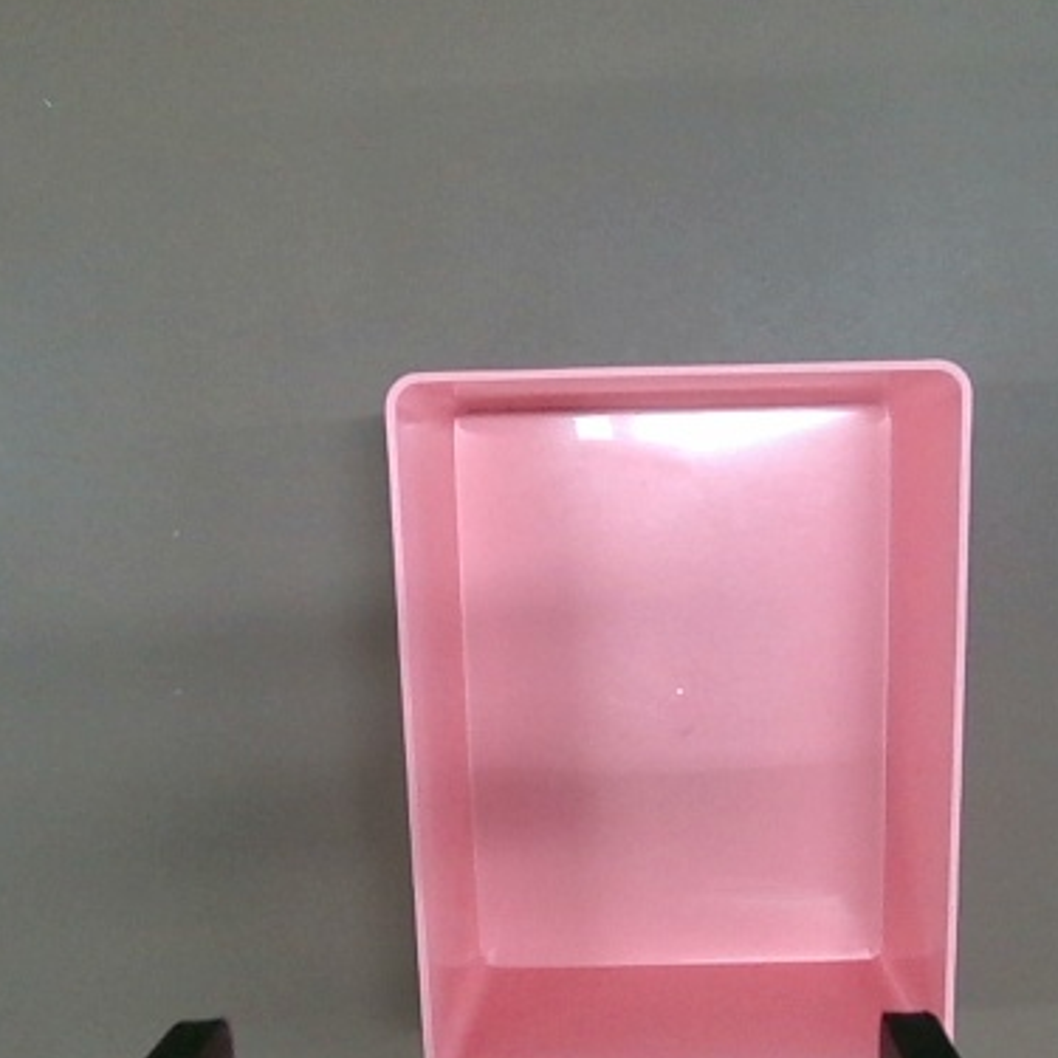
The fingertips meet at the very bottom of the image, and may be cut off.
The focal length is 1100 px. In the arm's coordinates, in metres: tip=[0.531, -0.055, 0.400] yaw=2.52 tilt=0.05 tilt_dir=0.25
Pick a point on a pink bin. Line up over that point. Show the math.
Pink bin: at (684, 582)
Where the gripper would land: (627, 632)
Offset right in the image ≈ 0.029 m
Offset up in the image ≈ 0.025 m
Image right, in the arm's axes = (cos(yaw), sin(yaw)) = (cos(2.52), sin(2.52)) = (-0.813, 0.582)
Image up, in the arm's axes = (-sin(yaw), cos(yaw)) = (-0.582, -0.813)
Move = offset right · image right + offset up · image up = 0.029 · (-0.813, 0.582) + 0.025 · (-0.582, -0.813) = (-0.038, -0.003) m
Target = tip + move = (0.531, -0.055) + (-0.038, -0.003) = (0.493, -0.058) m
Distance to move = √((-0.038)² + (-0.003)²) = 0.038 m
Lined up before moving (within 0.02 m)? 0.038 ≥ 0.02, so no
